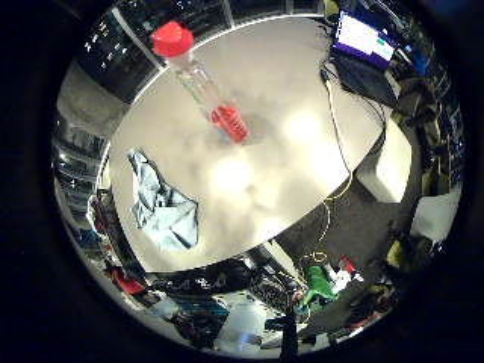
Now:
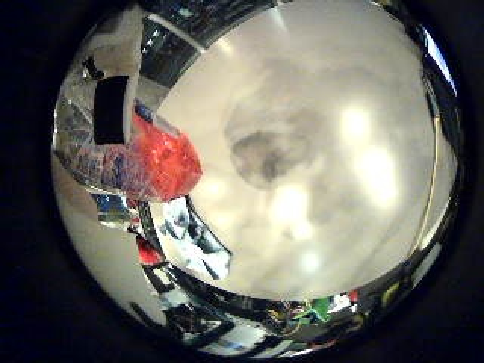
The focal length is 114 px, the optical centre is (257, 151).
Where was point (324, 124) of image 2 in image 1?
[241, 100]
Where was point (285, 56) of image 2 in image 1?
[223, 70]
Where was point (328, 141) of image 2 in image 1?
[244, 107]
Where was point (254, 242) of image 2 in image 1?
[211, 180]
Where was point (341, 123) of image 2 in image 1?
[250, 98]
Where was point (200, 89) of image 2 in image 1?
[165, 95]
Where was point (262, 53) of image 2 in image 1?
[209, 69]
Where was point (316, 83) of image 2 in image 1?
[238, 83]
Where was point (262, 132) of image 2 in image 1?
hidden
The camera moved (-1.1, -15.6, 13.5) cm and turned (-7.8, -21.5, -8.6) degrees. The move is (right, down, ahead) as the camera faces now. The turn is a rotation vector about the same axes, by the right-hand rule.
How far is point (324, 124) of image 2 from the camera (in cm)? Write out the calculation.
Match in image 1: (241, 100)
Lens distortion: too large to triangulate
Depth by eye ≈ 17.0 cm
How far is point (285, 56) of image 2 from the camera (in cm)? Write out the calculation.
Match in image 1: (223, 70)
Lens distortion: too large to triangulate
Depth by eye ≈ 22.4 cm
